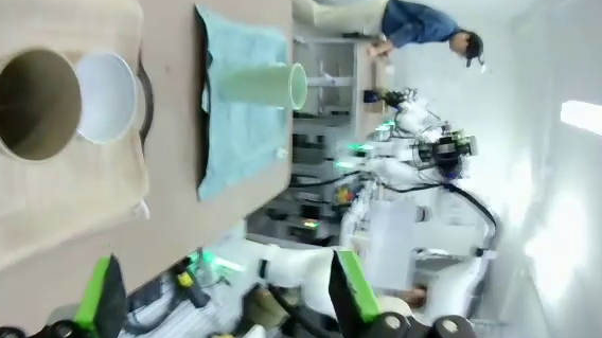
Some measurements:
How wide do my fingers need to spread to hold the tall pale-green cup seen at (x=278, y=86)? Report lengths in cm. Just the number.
7.5
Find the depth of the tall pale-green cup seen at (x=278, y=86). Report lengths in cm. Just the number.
69.6
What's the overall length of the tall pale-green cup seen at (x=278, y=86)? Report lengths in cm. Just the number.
17.6
